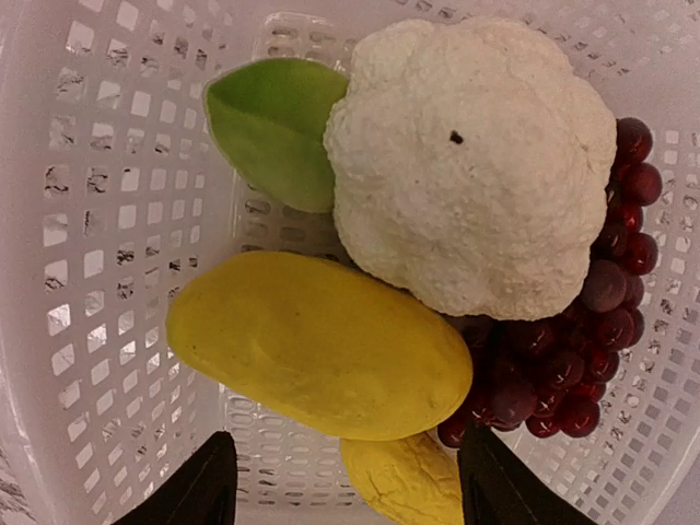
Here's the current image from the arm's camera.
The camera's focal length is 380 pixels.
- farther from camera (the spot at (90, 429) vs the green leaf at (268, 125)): the green leaf at (268, 125)
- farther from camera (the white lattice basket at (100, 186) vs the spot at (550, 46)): the spot at (550, 46)
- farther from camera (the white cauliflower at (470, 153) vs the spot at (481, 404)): the spot at (481, 404)
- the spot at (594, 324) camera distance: 13 centimeters
